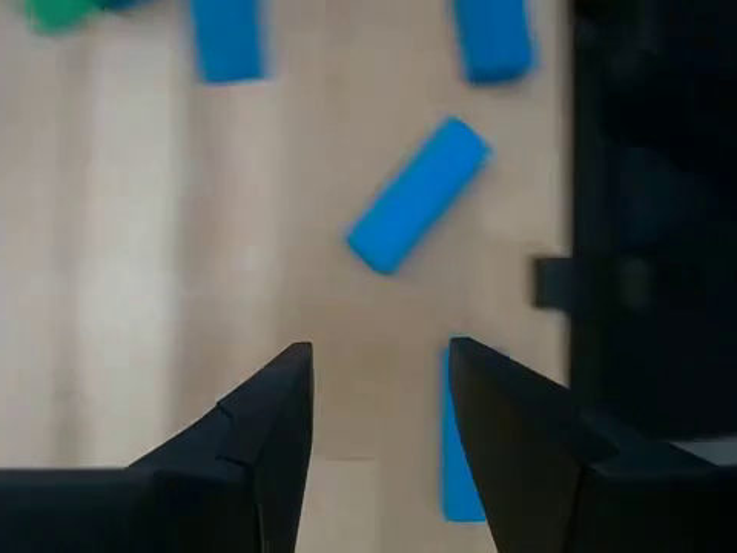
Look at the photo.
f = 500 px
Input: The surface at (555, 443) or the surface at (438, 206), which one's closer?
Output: the surface at (555, 443)
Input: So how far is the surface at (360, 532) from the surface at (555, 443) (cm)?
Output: ~19 cm
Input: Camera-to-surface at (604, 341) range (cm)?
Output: ~25 cm
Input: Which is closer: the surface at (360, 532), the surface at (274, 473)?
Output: the surface at (274, 473)
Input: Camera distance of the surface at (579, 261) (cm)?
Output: ~25 cm
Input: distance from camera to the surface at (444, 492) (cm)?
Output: ~23 cm
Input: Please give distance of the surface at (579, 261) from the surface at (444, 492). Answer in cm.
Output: ~13 cm
